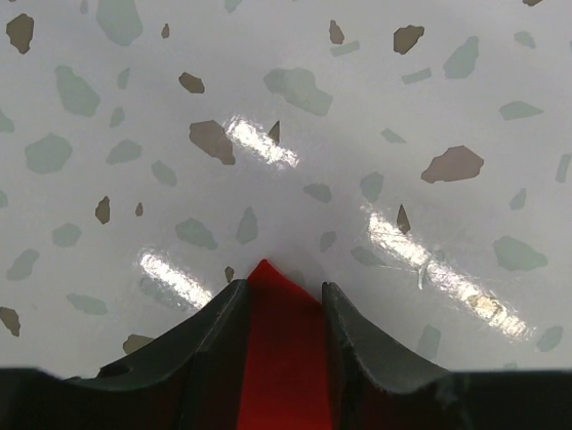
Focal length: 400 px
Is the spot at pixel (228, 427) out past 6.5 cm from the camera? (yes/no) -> Yes
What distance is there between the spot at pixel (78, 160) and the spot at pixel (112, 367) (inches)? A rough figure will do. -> They're about 4 in apart.
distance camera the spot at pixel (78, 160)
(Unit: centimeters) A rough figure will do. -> About 16 cm from the camera.
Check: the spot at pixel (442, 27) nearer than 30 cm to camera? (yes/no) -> Yes
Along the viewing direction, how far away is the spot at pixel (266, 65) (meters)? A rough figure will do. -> Depth: 0.15 m.
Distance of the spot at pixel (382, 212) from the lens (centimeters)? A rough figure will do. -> I'd estimate 15 cm.
